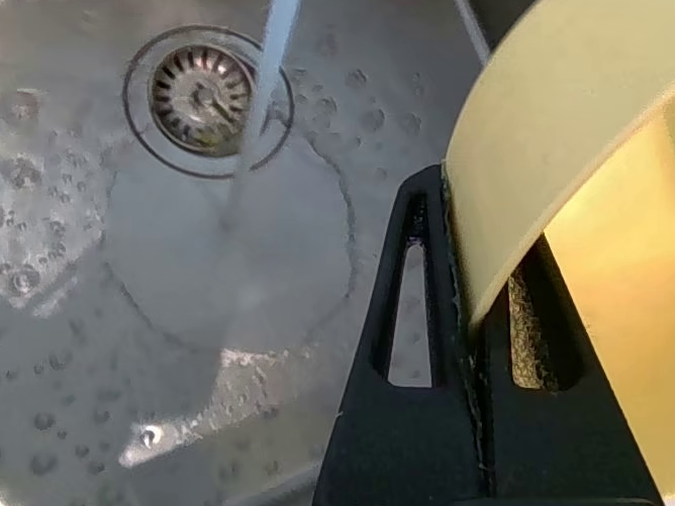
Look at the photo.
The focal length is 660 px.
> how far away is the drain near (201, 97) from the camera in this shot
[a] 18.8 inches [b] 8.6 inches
a
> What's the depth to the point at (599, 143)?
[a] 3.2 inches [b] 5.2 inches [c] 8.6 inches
a
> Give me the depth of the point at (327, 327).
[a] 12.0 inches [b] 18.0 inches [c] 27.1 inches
b
